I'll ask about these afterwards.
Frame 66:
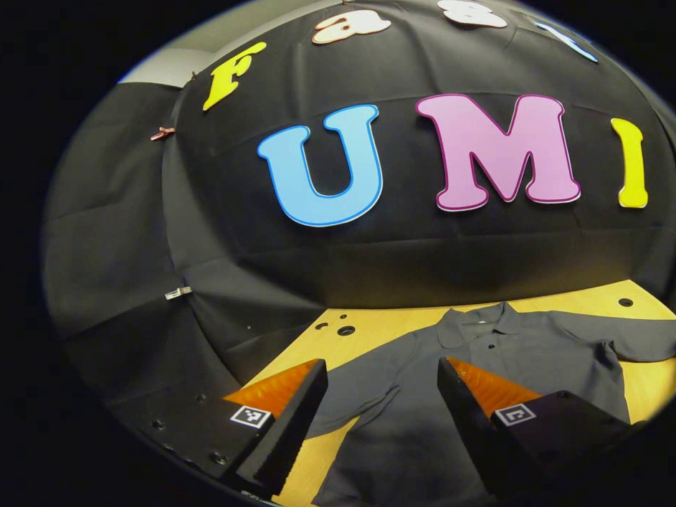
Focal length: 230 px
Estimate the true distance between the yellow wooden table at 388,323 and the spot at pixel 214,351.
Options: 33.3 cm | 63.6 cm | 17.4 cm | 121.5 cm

63.6 cm

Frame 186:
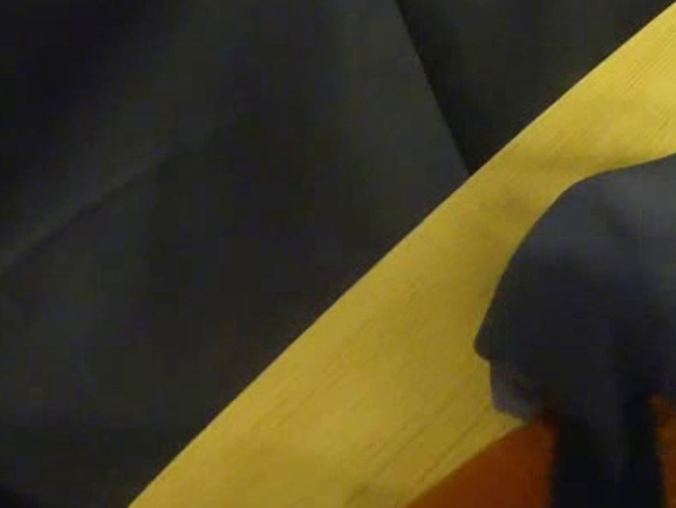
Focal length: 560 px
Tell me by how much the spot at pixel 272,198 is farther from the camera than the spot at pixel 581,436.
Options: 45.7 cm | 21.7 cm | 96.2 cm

45.7 cm

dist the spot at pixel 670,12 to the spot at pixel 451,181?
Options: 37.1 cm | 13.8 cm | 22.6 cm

37.1 cm

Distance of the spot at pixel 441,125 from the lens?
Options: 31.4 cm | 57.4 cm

57.4 cm

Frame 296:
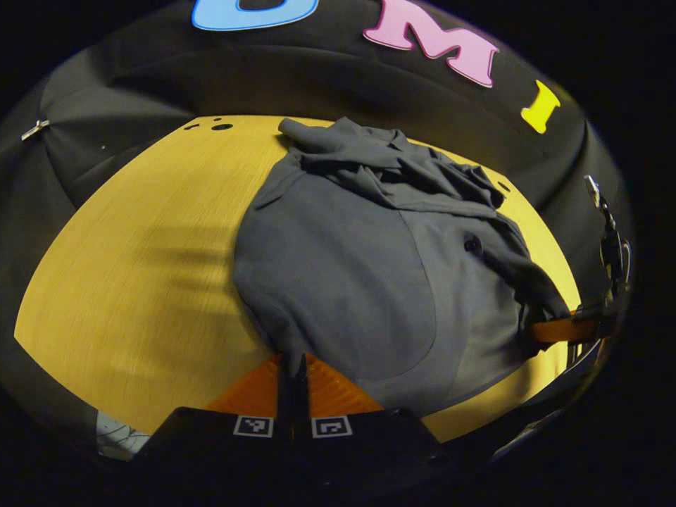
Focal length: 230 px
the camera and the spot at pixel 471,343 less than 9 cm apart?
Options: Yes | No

No

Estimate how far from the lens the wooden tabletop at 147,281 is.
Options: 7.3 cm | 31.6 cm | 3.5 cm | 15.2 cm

15.2 cm

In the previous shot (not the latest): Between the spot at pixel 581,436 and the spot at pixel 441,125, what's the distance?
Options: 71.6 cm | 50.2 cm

50.2 cm

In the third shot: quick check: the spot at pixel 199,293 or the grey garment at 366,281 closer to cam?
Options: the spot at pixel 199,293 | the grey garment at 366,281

the spot at pixel 199,293

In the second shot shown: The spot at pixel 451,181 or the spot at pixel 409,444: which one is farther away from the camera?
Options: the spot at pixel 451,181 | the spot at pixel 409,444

the spot at pixel 451,181

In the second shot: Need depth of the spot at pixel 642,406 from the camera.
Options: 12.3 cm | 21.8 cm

12.3 cm

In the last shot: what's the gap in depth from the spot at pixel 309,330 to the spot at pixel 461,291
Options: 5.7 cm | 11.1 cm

5.7 cm

